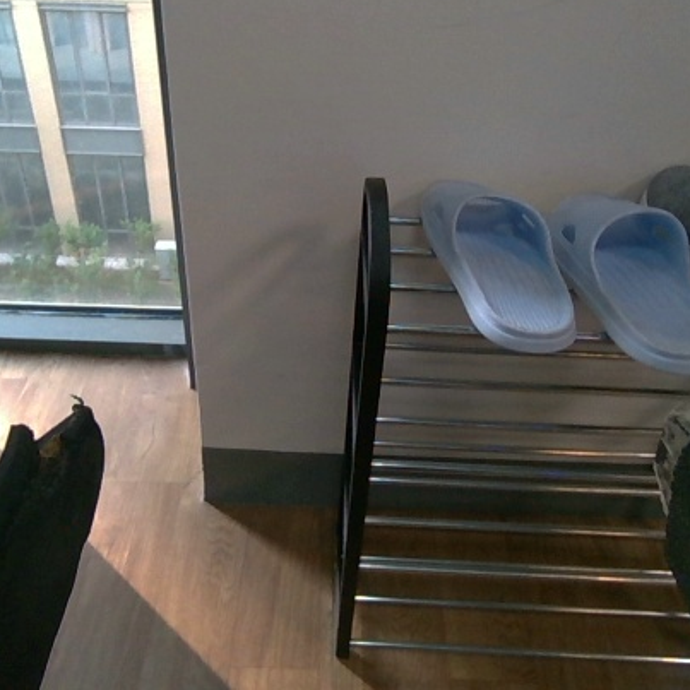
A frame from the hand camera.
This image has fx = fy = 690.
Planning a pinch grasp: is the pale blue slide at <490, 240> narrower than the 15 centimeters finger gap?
Yes.
